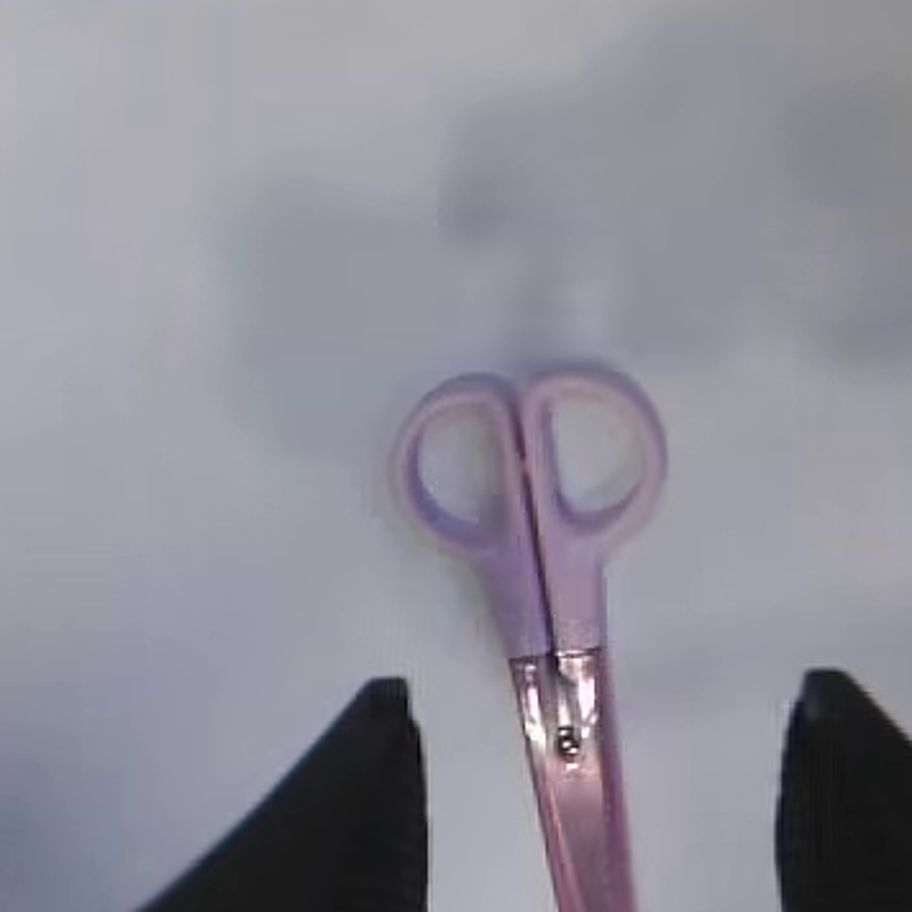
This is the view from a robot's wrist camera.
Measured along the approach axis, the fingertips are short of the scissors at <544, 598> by 12 centimeters.
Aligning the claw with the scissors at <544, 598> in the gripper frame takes 1 centimeter to the left and 6 centimeters down.
